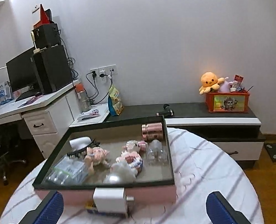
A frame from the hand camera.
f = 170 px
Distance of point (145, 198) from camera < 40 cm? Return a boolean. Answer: true
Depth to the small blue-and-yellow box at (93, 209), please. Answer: 26 cm
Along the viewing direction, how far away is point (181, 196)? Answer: 27 cm
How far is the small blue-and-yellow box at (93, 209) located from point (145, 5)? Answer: 140 cm
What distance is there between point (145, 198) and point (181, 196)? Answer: 7 cm
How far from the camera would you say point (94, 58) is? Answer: 145 cm
